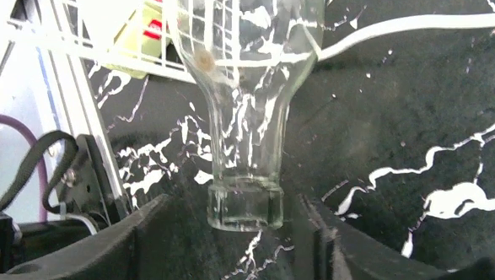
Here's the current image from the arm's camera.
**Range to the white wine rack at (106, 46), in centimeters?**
23.2cm

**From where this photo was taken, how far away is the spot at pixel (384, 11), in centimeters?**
15.5cm

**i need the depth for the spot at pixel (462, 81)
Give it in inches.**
5.2in

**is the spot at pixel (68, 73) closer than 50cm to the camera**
yep

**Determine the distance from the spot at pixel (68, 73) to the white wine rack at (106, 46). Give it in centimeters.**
14.3cm

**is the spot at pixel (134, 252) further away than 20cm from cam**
nope

